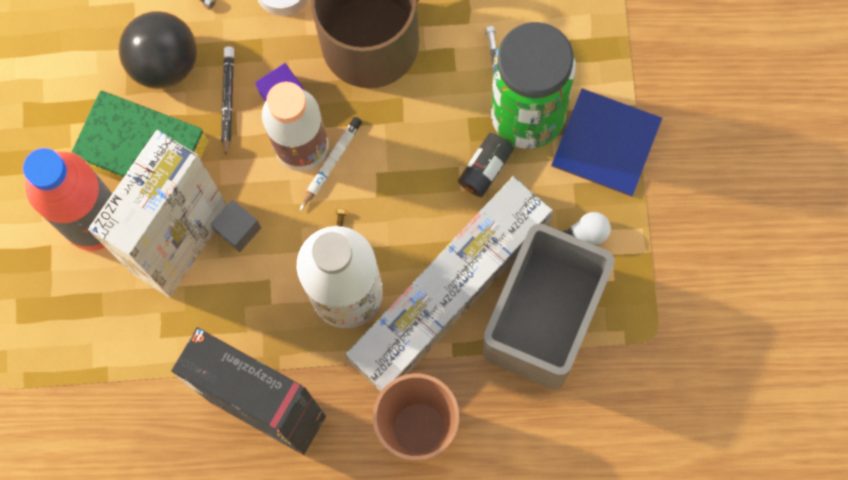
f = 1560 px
| camera-to-battery at (485,164) distance | 1.3 m |
| the pencil at (227,98) range from camera | 1.4 m |
| the tile at (606,142) camera distance | 1.3 m |
| the bulb at (591,228) to the point at (403,98) dist | 0.2 m |
| Distance (the pencil at (227,98), the tile at (606,142)) | 0.3 m |
